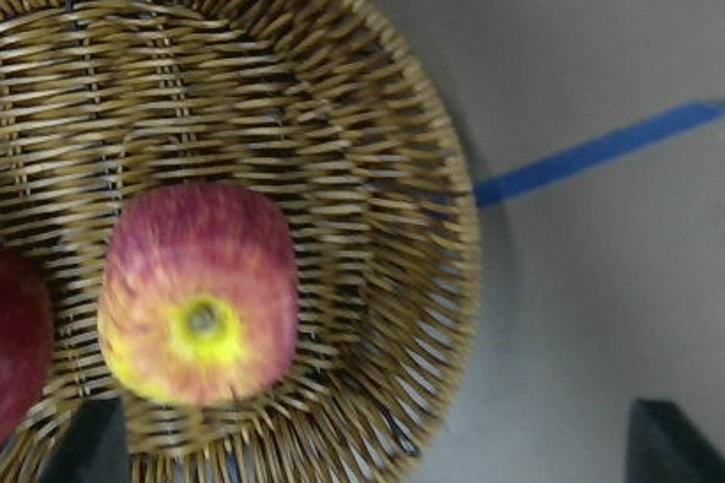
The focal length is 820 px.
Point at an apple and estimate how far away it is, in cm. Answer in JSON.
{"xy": [198, 305], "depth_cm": 24.2}
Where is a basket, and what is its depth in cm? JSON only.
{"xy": [52, 48], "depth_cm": 28.9}
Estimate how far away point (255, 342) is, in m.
0.247
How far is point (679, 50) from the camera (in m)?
0.293
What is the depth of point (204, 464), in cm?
32.3
